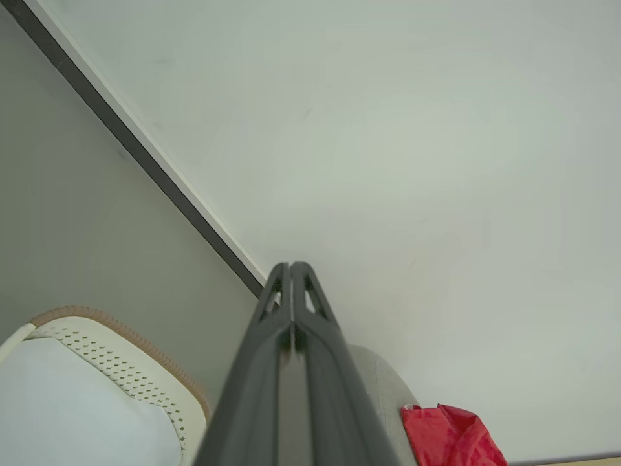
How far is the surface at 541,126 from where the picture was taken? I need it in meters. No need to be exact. 0.59 m
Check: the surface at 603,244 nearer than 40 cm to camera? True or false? false
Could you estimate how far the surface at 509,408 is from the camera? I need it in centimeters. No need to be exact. 116 cm
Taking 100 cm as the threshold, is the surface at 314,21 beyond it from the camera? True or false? false
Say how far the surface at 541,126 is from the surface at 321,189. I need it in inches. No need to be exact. 16 in
